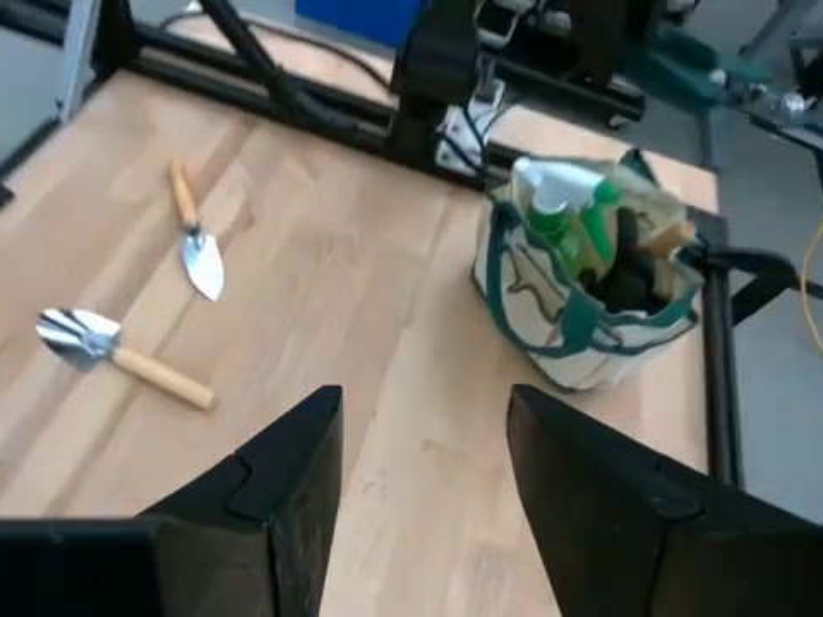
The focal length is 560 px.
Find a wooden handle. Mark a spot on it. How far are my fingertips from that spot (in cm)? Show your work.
Where the fingertips would meet: at (422, 408), depth ≈ 10.9 cm
Wooden handle: at (134, 362), depth ≈ 45.5 cm
Forward = object depth - fingertip depth = 45.5 - 10.9 = 34.6 cm
Right of the fingertips ≈ -20.3 cm
Down from the fingertips ≈ 2.2 cm
Straight-line distance = √(forward² + right² + down²) = √(34.6² + (-20.3)² + 2.2²) = 40.2 cm
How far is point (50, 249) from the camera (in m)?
0.513
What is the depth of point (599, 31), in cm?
28.0
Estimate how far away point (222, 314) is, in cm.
50.5
